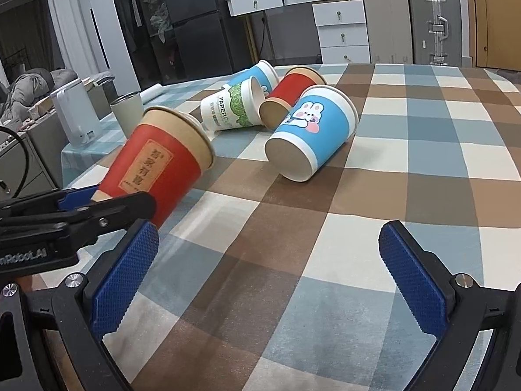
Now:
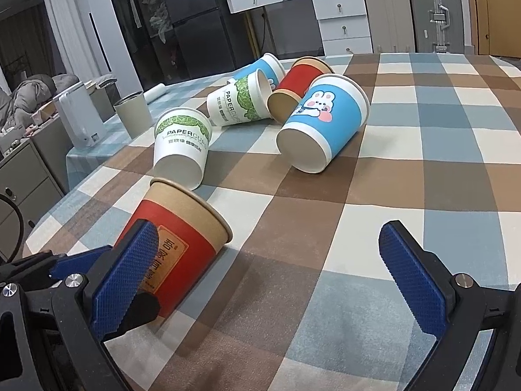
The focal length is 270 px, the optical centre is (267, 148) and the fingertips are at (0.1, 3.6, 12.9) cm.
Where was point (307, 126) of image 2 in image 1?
[294, 136]
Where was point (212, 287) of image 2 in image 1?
[196, 287]
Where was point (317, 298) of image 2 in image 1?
[295, 302]
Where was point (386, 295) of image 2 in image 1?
[361, 302]
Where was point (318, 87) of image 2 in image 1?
[308, 98]
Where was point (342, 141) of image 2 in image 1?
[329, 151]
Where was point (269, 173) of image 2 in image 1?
[257, 179]
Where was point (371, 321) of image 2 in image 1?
[344, 327]
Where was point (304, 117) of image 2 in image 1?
[292, 127]
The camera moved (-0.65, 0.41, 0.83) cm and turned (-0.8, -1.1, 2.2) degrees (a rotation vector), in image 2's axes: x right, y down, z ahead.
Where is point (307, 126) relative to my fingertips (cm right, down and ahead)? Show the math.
Same point in image 1: (294, 136)
Lens distortion: small
Corrected for the turn = (294, 136) rotated by (0.8, 1.1, -2.2) degrees = (299, 131)
Disparity in x = 299 - 307 = -8 px, too small to triangulate
Depth by eye ≈ 23.2 cm
Right of the camera = (x - centre x) × depth / focal length = (307 - 267) × 23.2 / 270 = 3.4 cm
Down from the camera = (y - centre y) × depth / focal length = (126 - 148) × 23.2 / 270 = -1.9 cm
From the fingertips = (right, down, depth) - fingertips = (3.4, -1.9, 23.2) - (0.1, 3.6, 12.9) = (3.3, -5.5, 10.3) cm
Is that point where the fingertips would close? no
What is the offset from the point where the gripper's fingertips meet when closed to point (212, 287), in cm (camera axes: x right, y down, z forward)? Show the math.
Same point in image 1: (196, 287)
Lens distortion: too large to triangulate
Depth by eye ≈ 17.2 cm
Right of the camera ≈ -4.0 cm
Down from the camera ≈ 9.9 cm
From the fingertips = (right, down, depth) - fingertips = (-4.0, 9.9, 17.2) - (0.1, 3.6, 12.9) = (-4.1, 6.3, 4.3) cm
Is that point where the fingertips would close? no
